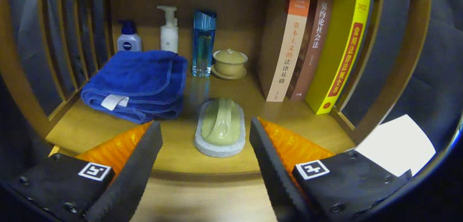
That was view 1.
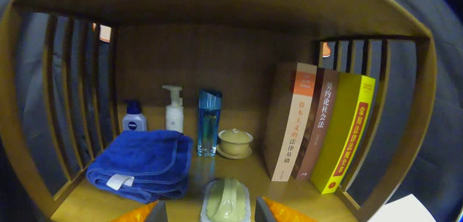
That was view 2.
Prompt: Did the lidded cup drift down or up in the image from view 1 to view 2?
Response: down

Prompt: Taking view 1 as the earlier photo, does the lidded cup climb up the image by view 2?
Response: no

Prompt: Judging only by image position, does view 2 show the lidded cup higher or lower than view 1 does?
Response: lower

